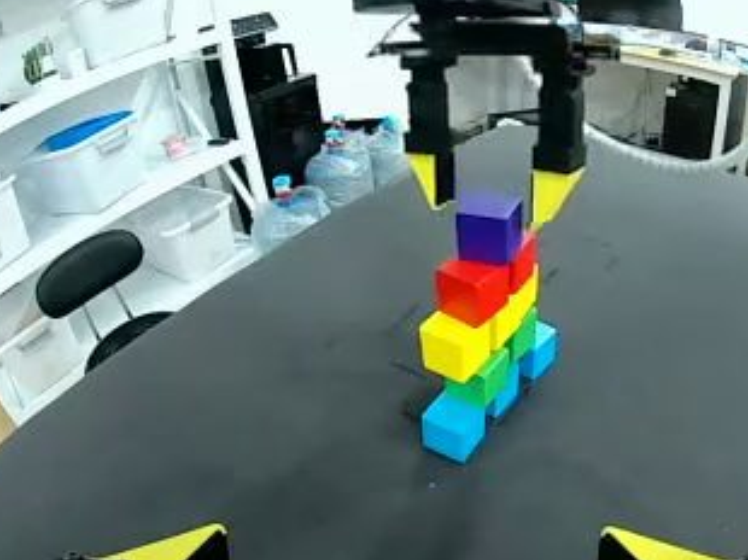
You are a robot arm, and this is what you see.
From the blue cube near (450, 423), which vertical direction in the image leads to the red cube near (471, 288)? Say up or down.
Up.
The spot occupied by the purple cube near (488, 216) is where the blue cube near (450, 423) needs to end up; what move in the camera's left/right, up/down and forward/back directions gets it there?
Right 0.018 meters / up 0.118 meters / back 0.044 meters.
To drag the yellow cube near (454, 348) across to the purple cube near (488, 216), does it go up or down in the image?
Up.
